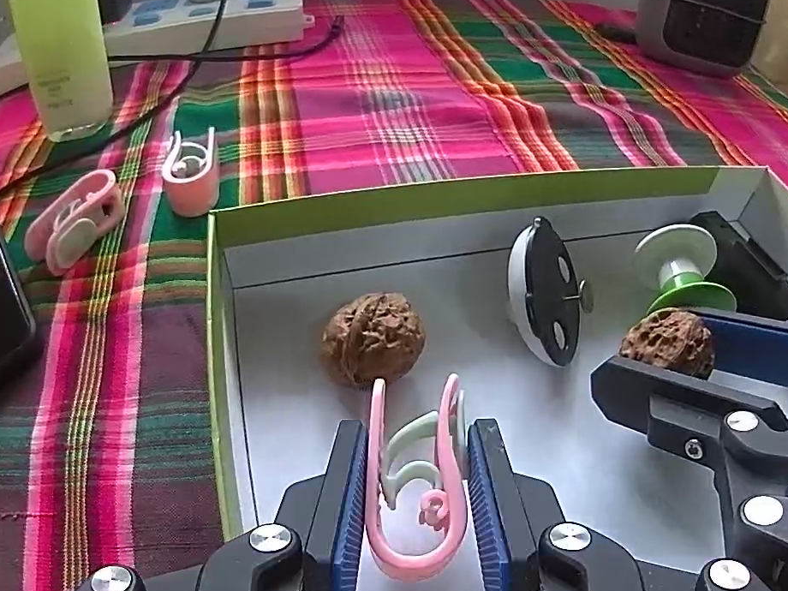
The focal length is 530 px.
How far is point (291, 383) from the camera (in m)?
0.152
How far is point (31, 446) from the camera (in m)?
0.128
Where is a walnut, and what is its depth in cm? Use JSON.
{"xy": [375, 336], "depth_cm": 13.8}
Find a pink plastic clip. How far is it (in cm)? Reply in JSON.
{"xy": [442, 506], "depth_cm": 11.3}
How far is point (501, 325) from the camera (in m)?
0.173
